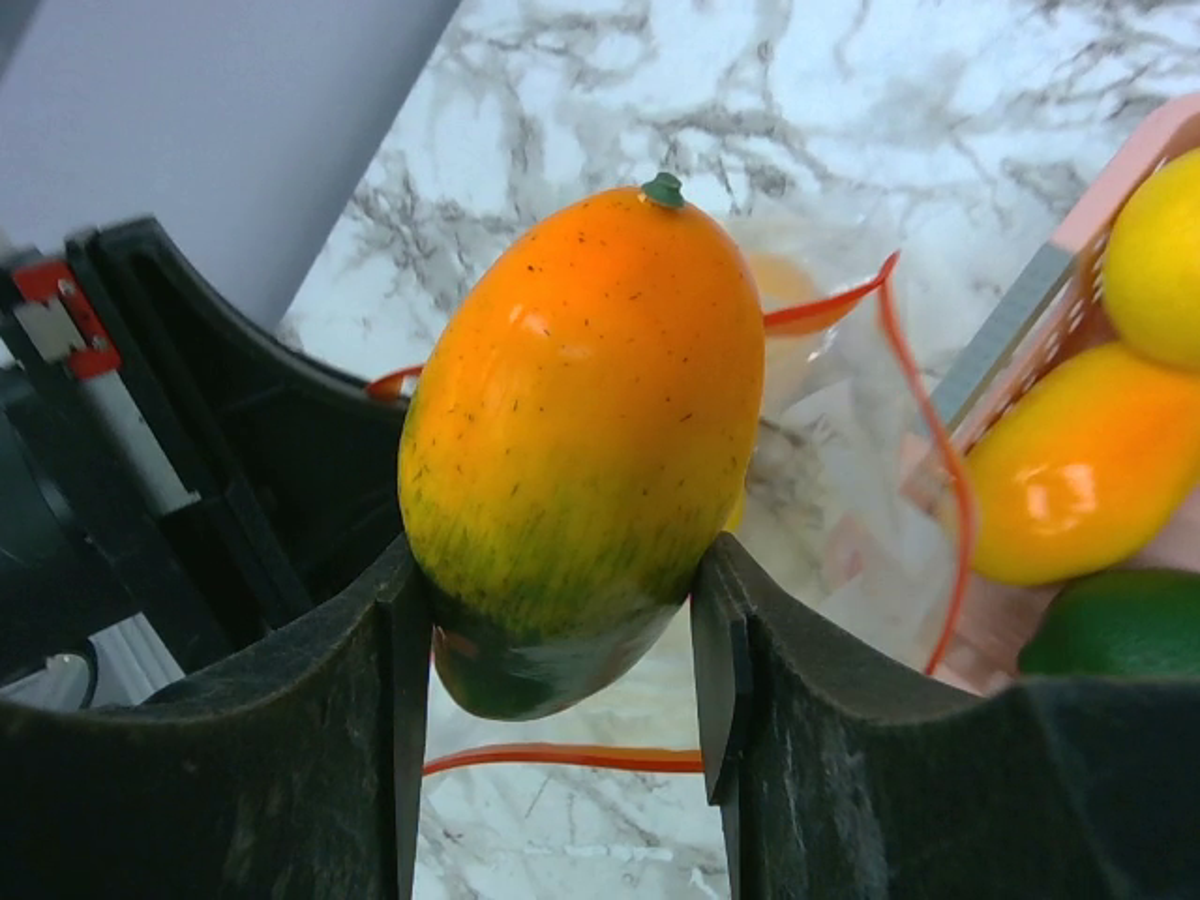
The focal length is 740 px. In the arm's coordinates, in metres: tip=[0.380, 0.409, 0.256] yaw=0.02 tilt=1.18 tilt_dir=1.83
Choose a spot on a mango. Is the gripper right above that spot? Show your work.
Mango: pixel (582, 413)
Spot straight below the gripper: (569, 544)
Gap right in the picture: about 0.026 m
Gap up in the picture: about 0.012 m
Picture right, in the arm's axes = (cos(yaw), sin(yaw)) = (cos(0.02), sin(0.02)) = (1.000, 0.020)
Picture up, in the arm's axes = (-sin(yaw), cos(yaw)) = (-0.020, 1.000)
Move = gap right * picture right + gap up * picture up = 0.026 * (1.000, 0.020) + 0.012 * (-0.020, 1.000) = (0.026, 0.013) m
Goal = tip + move = (0.380, 0.409) + (0.026, 0.013) = (0.406, 0.422) m
Distance to move = sqrt(0.026^2 + 0.013^2) = 0.029 m
Lined up (within 0.02 m)? 0.029 >= 0.02, so no
